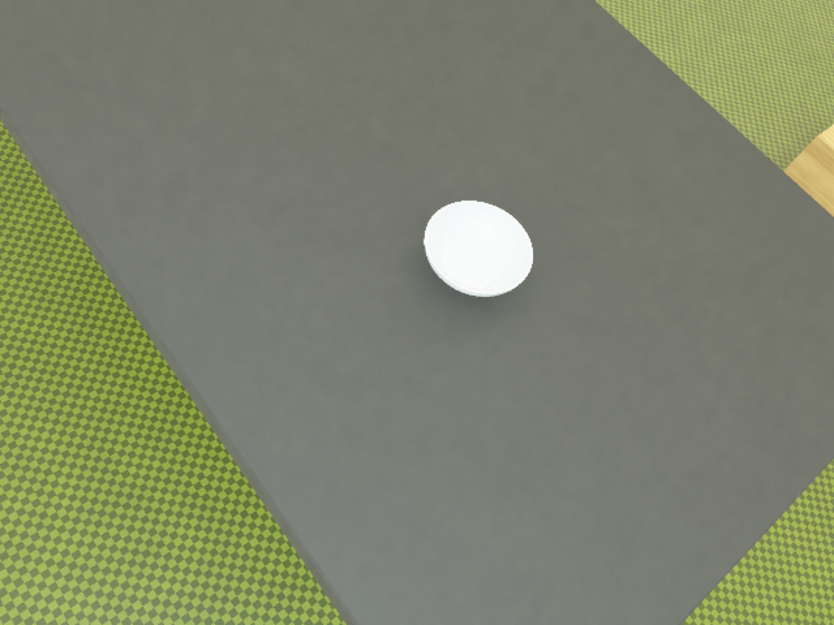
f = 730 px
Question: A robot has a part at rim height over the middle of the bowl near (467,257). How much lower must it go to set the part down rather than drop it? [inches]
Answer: 1

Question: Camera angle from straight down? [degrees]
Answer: 32

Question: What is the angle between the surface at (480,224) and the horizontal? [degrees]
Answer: 42

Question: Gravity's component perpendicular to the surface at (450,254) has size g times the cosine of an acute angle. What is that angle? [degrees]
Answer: 0

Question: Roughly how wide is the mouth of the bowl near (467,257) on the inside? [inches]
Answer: 3

